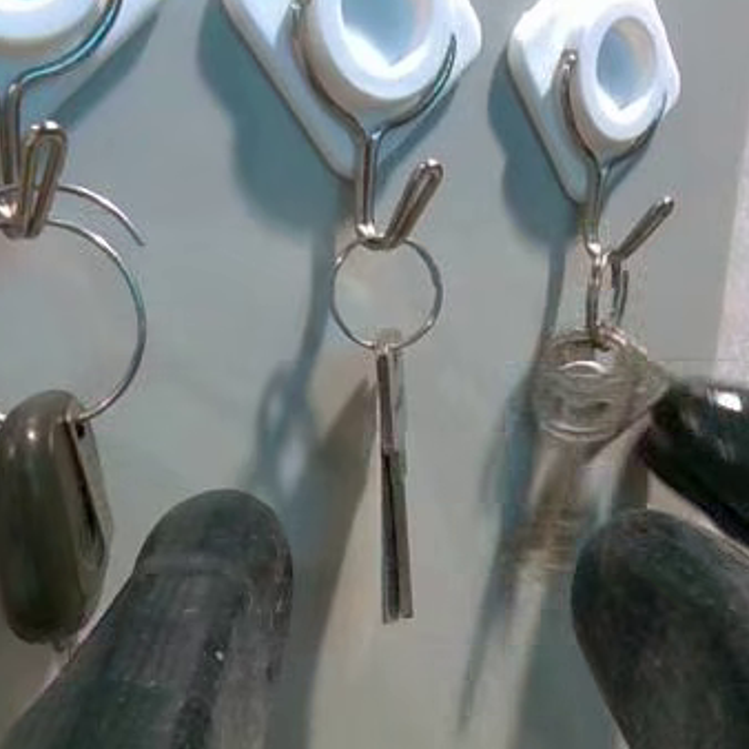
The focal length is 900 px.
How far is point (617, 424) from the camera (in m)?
0.21
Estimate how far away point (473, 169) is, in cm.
17.6
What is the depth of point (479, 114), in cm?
17.4
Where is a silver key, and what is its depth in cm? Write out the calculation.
Pixel: (386, 357)
Edges: (386, 331), (398, 616)
Span in the image = √((398 − 386)² + (616 − 331)²) = 285 px
Physical span ≈ 5.3 cm
Depth = focal length × physical span / span in the image = 900 × 5.3 / 285 = 16.7 cm
